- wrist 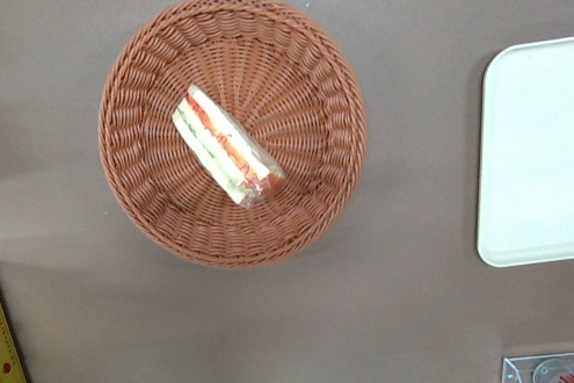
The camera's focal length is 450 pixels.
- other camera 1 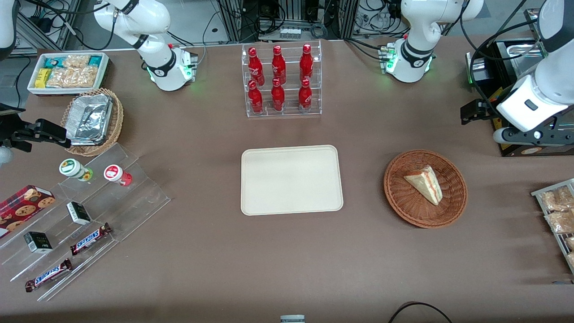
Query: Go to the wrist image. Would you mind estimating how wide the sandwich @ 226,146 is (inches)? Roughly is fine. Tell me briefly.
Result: roughly 2 in
